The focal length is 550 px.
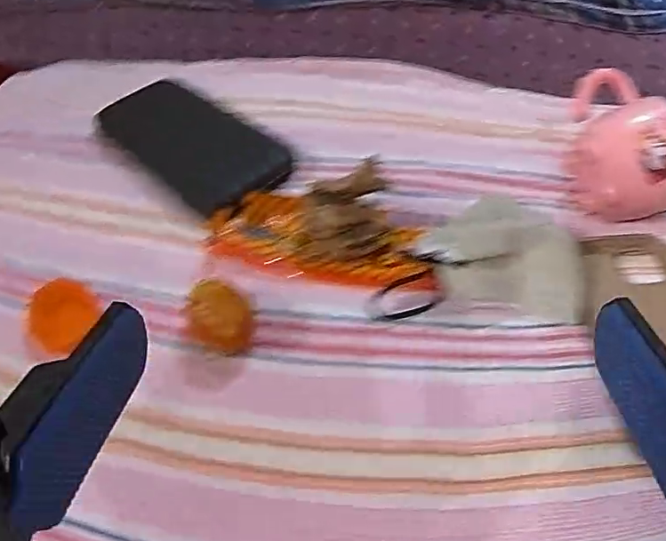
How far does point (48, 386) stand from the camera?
0.274 feet

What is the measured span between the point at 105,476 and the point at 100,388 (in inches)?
5.45

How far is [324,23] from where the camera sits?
80.1cm

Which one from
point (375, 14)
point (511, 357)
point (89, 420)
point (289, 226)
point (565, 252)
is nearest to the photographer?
point (89, 420)

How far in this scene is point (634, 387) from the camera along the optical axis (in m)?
0.093

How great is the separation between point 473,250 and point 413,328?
50 millimetres

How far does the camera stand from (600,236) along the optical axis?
308mm

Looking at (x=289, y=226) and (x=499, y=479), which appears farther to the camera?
(x=289, y=226)

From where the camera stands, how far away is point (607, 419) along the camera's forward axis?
0.747 feet

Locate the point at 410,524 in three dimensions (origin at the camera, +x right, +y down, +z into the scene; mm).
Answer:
(28, 101, 199)

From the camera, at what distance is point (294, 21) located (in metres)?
0.803

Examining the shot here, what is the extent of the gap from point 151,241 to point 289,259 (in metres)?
0.083

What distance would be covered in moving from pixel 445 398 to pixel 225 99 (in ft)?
0.947

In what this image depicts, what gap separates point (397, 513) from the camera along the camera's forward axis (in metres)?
0.202

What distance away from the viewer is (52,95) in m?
0.427

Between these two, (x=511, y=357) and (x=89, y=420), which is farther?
(x=511, y=357)

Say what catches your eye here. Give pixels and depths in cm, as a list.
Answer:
- black smartphone (195, 142): 36.0 cm
- pink plastic toy purse (632, 159): 29.3 cm
- crumpled orange snack wrapper (314, 240): 30.7 cm
- tan phone case (662, 299): 27.5 cm
- beige crumpled rag (509, 257): 28.1 cm
- pink-striped bed (369, 478): 21.4 cm

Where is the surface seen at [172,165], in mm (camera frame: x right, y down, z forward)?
(-106, -66, 347)
